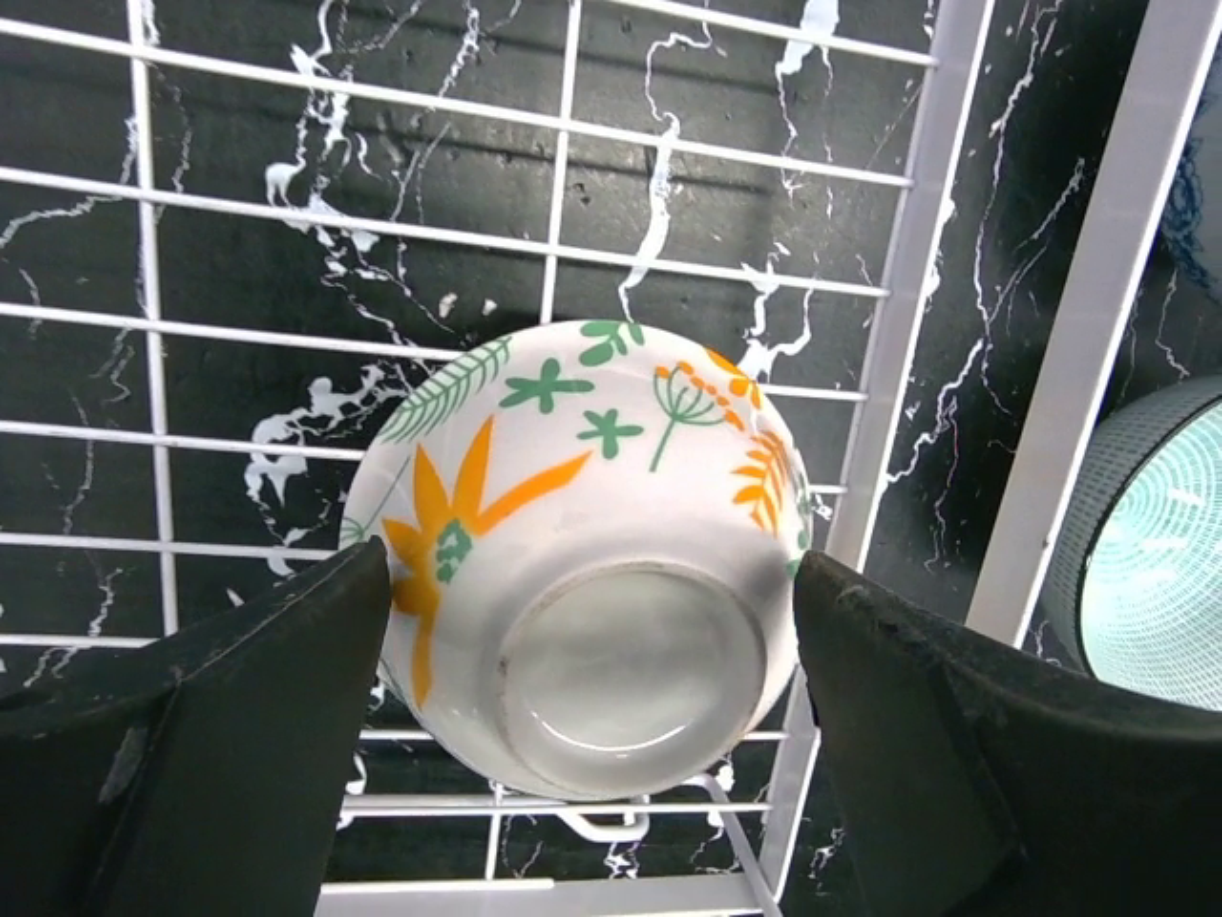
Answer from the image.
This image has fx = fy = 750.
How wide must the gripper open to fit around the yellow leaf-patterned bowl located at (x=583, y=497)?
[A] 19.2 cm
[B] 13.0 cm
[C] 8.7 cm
C
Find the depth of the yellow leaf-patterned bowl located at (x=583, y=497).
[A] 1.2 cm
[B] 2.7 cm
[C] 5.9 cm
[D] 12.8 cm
D
